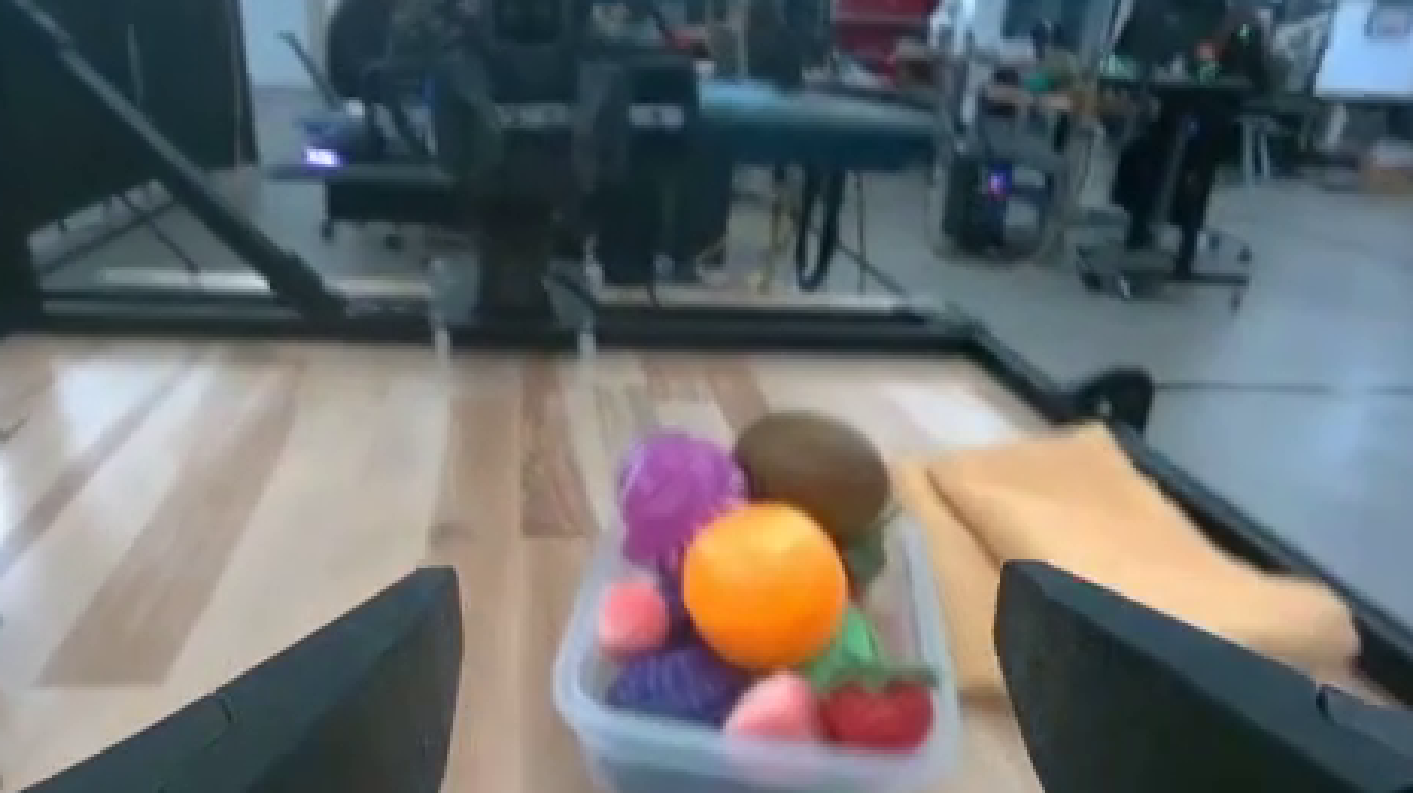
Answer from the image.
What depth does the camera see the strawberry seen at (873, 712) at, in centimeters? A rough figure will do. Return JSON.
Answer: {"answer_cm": 28}
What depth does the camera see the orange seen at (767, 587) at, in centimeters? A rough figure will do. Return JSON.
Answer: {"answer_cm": 31}
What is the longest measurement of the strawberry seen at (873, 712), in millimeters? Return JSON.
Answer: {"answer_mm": 31}
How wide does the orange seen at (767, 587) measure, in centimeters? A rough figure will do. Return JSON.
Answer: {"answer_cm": 5}
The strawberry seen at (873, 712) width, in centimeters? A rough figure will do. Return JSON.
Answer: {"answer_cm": 2}
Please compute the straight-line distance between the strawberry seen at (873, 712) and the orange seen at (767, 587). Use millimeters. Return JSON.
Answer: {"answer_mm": 51}
